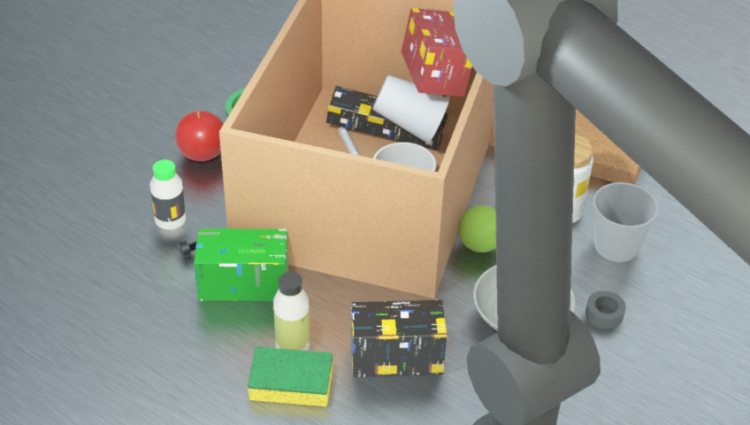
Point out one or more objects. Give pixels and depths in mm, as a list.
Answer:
- cup (623, 212): 1769 mm
- sponge (290, 376): 1547 mm

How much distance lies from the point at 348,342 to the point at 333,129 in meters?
0.43

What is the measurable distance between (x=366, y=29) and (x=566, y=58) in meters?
0.90

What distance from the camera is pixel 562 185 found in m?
1.18

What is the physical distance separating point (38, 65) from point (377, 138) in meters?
0.59

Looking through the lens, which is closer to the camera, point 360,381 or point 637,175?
point 360,381

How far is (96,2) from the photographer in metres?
2.18

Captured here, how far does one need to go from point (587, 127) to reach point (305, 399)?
2.193 ft

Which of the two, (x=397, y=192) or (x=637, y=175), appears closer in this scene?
(x=397, y=192)

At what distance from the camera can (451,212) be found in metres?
1.67

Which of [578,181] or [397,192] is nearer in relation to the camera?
[397,192]

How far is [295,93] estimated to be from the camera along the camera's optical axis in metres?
1.86

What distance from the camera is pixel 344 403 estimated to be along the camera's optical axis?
1556mm

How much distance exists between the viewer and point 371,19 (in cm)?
189.2

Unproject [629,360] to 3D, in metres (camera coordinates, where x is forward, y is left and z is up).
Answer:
(1.617, -0.334, -0.194)

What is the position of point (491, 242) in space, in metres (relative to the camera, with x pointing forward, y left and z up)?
(1.716, -0.162, -0.041)

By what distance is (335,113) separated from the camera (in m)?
1.90

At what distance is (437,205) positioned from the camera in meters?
1.57
